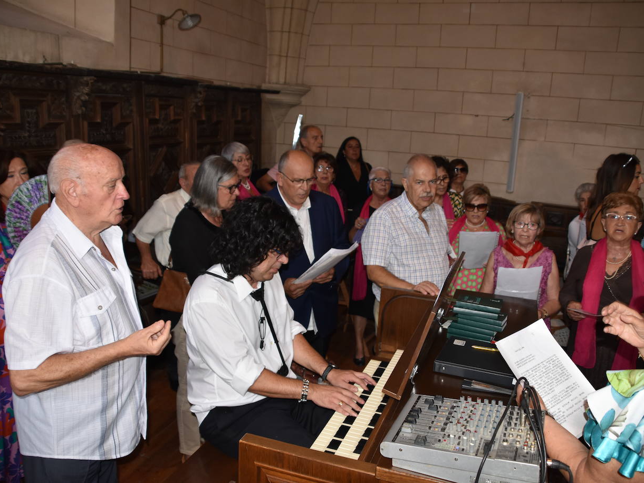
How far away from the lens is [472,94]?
6.88 meters

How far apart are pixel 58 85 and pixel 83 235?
9.15ft

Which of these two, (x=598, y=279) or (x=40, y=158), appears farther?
(x=40, y=158)

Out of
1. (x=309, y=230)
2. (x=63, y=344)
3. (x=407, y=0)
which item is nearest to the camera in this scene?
(x=63, y=344)

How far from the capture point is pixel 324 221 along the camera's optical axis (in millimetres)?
3442

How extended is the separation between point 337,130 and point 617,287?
524cm

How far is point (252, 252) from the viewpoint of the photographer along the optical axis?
6.69 ft

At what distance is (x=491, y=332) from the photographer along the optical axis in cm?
235

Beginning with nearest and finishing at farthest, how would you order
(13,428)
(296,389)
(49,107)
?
(296,389), (13,428), (49,107)

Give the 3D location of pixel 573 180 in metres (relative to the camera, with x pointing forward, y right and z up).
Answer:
(6.61, 3.13, 0.76)

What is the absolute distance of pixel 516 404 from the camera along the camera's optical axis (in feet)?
5.48

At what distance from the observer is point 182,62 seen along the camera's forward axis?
5.63 meters

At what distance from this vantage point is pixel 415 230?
10.3ft

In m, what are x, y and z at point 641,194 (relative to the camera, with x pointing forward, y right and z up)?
(6.37, 3.84, 0.56)

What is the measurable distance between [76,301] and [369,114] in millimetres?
6175

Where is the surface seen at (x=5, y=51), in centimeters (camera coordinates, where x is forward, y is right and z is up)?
(375, -219, 131)

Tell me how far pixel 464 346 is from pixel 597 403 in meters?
1.01

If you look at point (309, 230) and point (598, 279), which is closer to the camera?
point (598, 279)

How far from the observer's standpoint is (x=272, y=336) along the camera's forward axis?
88.6 inches

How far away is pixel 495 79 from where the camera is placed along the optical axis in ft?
22.1

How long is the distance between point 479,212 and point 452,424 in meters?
2.46

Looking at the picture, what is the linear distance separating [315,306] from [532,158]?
460 centimetres

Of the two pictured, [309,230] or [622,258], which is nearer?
[622,258]
